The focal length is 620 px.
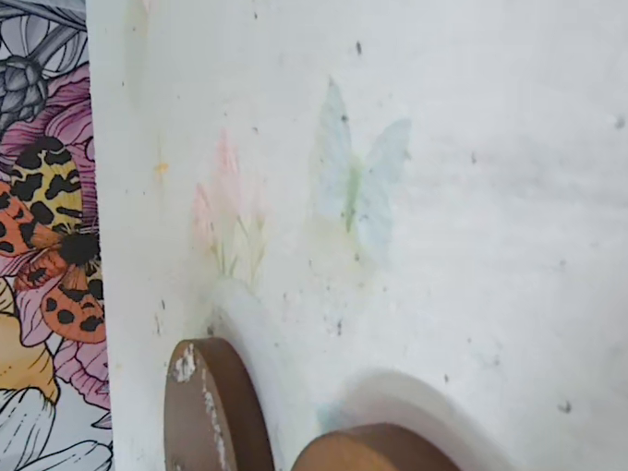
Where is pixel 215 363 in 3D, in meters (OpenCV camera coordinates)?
(-0.031, 0.042, 0.227)

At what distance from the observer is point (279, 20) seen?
0.619 feet

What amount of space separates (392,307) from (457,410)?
29mm

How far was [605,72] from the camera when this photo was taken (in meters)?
0.081

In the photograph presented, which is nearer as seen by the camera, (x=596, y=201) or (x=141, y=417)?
(x=596, y=201)

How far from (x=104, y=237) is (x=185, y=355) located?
262 mm

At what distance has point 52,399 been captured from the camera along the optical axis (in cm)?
57.5

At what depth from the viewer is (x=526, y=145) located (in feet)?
0.313

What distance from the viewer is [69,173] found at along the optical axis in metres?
0.575

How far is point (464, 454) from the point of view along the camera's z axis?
111 millimetres

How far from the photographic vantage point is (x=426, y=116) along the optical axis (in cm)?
12.2

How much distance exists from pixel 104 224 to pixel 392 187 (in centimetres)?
38.7

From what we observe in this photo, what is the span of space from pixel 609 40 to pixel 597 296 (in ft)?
0.109

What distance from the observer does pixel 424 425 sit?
123mm

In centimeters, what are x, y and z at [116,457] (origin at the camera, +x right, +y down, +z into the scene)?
(-13.9, 15.8, 50.6)

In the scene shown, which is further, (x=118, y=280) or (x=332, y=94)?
(x=118, y=280)

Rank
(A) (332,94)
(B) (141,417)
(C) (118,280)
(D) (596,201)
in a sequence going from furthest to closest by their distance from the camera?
1. (C) (118,280)
2. (B) (141,417)
3. (A) (332,94)
4. (D) (596,201)

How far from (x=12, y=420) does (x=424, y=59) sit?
538 mm

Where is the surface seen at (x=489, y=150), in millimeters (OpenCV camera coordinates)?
(30, -13, 104)

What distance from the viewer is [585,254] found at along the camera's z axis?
0.084 metres

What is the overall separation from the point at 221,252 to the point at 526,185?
0.545 feet

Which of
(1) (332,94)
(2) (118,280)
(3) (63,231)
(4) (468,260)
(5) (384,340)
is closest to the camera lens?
(4) (468,260)
